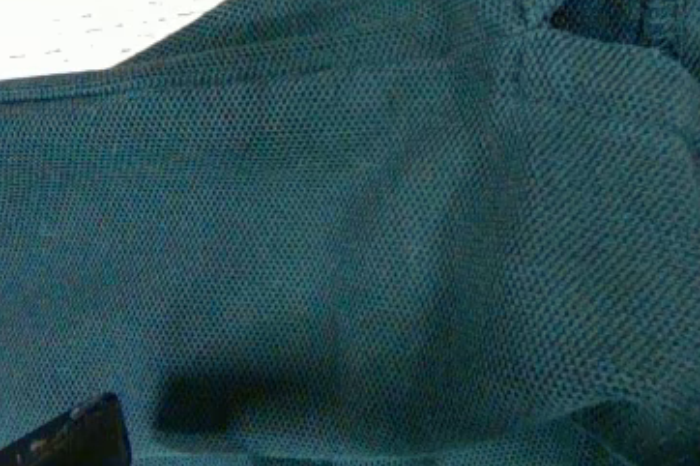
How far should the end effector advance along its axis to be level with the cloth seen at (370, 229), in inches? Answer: In the gripper's forward direction, the gap from the tips to the cloth seen at (370, 229) measures 0.7 in.
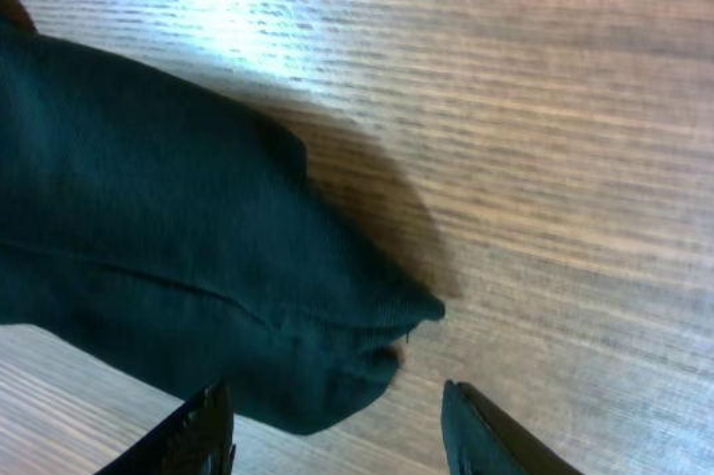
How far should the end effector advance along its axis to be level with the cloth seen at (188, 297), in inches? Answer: In the gripper's forward direction, the gap from the tips to the cloth seen at (188, 297) measures 2.0 in.
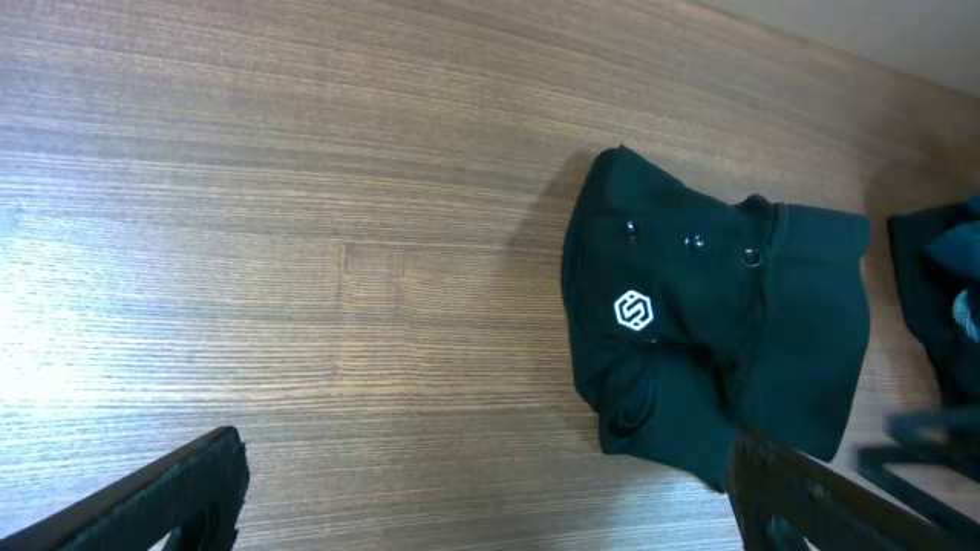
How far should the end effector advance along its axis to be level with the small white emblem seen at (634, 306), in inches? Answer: In the gripper's forward direction, the gap from the tips to the small white emblem seen at (634, 306) measures 8.0 in.
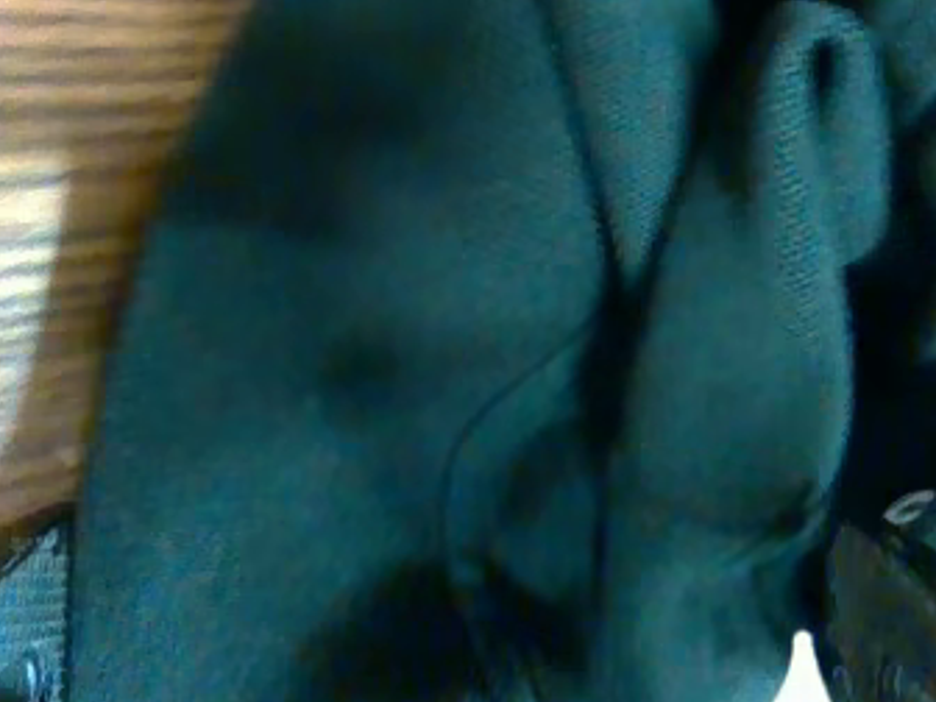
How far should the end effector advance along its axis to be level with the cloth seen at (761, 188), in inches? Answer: In the gripper's forward direction, the gap from the tips to the cloth seen at (761, 188) measures 0.4 in.
